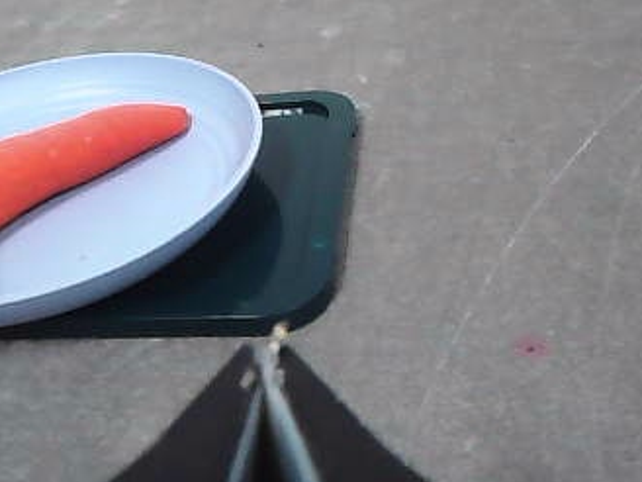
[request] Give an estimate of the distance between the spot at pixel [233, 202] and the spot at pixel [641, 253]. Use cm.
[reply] About 15.7 cm
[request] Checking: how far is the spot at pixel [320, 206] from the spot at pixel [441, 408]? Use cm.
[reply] About 10.8 cm
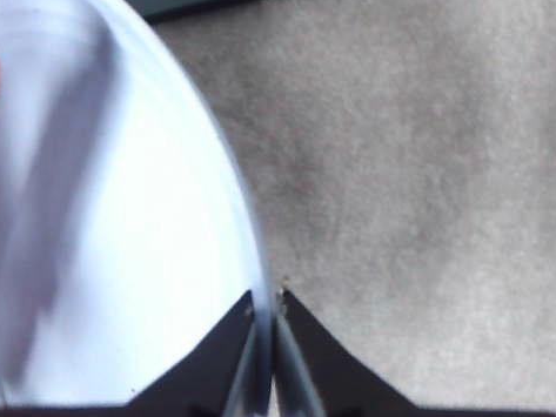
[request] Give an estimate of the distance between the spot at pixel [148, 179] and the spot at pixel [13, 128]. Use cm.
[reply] About 6.0 cm
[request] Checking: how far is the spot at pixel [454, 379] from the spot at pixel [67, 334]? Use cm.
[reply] About 14.2 cm
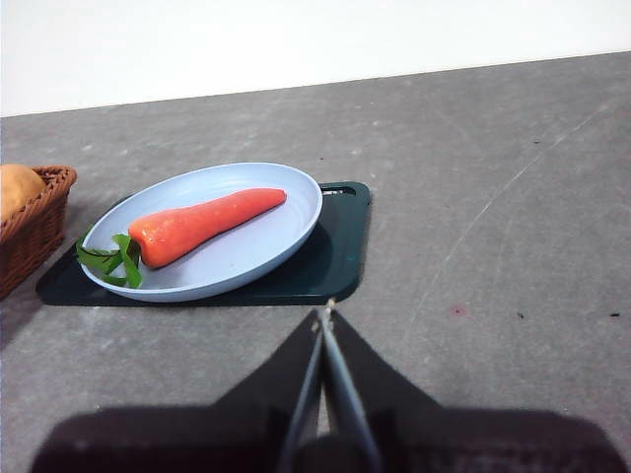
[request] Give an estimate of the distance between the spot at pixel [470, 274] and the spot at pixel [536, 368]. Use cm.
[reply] About 8.2 cm
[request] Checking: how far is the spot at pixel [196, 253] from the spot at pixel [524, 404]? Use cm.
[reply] About 26.0 cm
